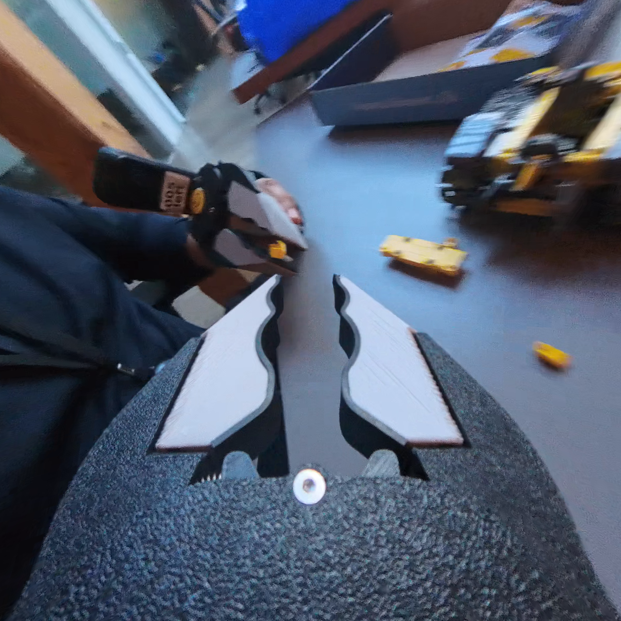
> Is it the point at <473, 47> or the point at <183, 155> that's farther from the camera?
the point at <183, 155>
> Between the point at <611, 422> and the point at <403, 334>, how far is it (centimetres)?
~15.0 cm
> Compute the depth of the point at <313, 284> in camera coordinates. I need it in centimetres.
~30.9 cm
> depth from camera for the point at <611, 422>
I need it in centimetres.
~15.1 cm
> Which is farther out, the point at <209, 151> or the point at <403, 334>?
the point at <209, 151>
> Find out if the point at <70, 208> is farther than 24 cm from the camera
yes
